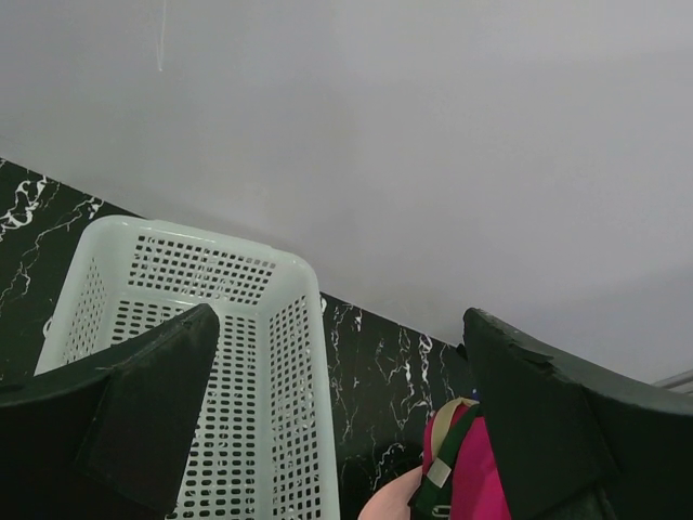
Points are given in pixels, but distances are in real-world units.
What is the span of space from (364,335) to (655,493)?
611 millimetres

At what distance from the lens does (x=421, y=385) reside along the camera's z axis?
669mm

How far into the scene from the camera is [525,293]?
632 millimetres

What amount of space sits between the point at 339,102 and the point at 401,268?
0.267 metres

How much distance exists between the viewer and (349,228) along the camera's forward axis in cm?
56.3

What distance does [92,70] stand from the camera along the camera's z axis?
0.428 meters

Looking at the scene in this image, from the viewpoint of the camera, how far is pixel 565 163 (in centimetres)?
45.8

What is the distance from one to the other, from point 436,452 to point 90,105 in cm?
52.2

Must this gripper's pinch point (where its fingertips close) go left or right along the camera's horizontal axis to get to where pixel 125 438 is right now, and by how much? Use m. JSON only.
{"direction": "left", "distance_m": 0.043}

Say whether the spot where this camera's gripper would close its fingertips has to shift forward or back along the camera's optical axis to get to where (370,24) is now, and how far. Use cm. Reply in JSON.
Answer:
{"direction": "forward", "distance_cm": 22.0}

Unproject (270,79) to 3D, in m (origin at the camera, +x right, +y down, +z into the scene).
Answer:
(-0.077, -0.183, 0.417)

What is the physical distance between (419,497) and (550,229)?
13.87 inches

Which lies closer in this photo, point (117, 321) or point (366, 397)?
point (117, 321)

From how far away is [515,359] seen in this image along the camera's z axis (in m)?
0.106

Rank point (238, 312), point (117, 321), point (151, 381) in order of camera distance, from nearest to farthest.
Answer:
point (151, 381)
point (117, 321)
point (238, 312)

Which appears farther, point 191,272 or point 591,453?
point 191,272

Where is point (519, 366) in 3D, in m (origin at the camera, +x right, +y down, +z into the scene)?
(0.043, 0.026, 0.105)

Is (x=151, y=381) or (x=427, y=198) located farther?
(x=427, y=198)

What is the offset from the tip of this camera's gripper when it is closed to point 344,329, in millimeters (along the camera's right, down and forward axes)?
(-3, 83, 505)

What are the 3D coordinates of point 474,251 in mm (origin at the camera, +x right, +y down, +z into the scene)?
(173, -16, 575)

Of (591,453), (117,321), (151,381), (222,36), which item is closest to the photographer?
(591,453)

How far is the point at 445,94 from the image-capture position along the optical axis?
0.412 metres

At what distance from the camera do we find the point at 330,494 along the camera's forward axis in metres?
0.397

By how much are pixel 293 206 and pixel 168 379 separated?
1.478 feet

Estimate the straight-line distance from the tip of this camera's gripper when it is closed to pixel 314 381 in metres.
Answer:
0.336

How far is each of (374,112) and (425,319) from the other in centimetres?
38.3

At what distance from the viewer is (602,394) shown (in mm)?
74
